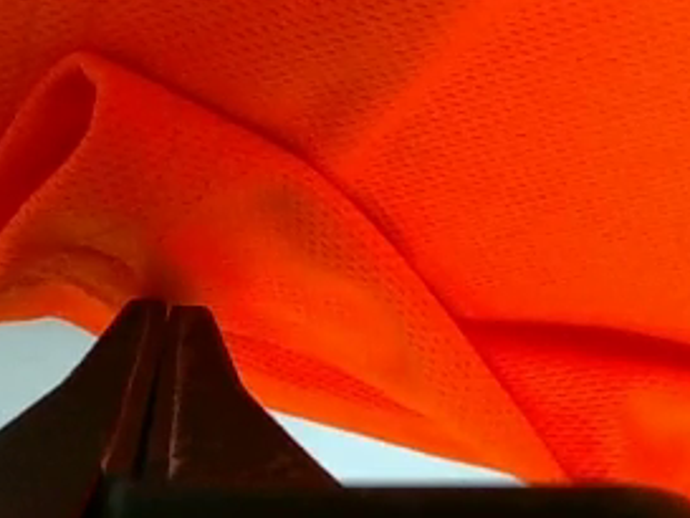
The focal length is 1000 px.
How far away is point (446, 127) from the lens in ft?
0.47

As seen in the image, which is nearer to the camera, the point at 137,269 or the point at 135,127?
the point at 135,127

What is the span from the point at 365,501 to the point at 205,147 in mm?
105

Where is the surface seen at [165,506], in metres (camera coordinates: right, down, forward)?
(-0.006, 0.009, 0.034)

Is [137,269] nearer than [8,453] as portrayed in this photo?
No

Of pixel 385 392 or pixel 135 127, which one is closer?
pixel 135 127

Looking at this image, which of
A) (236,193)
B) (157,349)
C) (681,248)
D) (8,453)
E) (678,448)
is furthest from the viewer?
(678,448)

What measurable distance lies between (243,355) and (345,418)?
2.6 cm

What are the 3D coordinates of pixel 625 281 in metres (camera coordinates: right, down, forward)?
(0.047, 0.004, 0.175)

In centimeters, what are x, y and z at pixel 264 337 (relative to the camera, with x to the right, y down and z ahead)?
(-1.4, 1.4, 17.3)

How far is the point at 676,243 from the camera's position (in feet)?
0.55

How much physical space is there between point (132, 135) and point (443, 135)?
0.04 metres

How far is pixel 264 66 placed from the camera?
0.13 m

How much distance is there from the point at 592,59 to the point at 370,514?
0.11 meters

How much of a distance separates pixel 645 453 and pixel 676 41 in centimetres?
9.3

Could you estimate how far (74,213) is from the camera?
0.447 ft

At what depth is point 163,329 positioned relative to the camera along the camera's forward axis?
0.423ft

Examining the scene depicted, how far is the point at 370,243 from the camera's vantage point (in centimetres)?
15.3

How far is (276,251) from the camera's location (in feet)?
0.51

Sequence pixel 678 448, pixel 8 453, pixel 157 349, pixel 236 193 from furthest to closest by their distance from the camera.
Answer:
pixel 678 448
pixel 236 193
pixel 157 349
pixel 8 453

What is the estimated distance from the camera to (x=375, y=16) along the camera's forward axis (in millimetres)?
126

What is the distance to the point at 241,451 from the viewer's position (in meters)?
0.09

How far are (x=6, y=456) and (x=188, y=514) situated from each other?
57 mm
